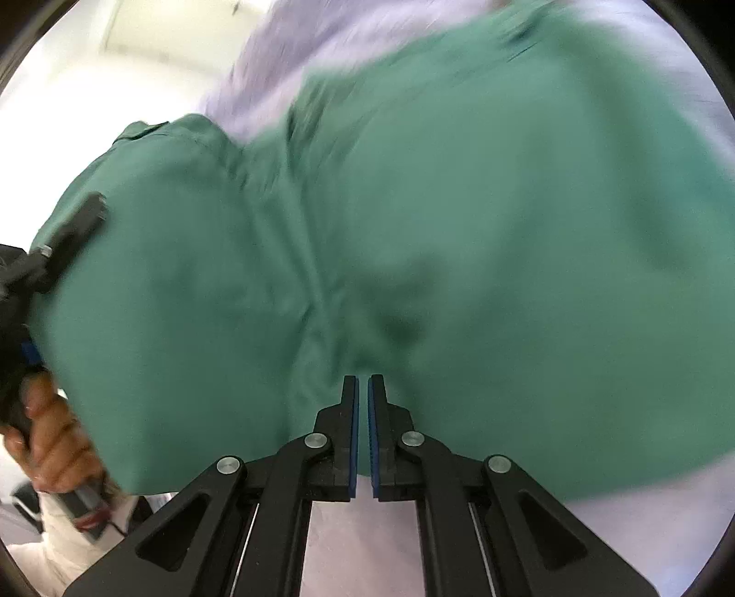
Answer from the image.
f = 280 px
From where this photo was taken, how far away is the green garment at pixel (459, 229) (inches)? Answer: About 4.5 in
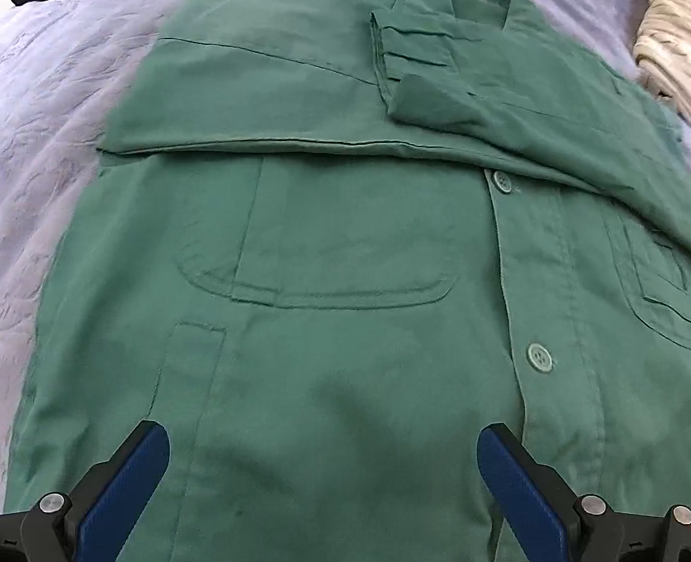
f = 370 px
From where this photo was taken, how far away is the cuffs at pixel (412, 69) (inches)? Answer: About 8.9 in
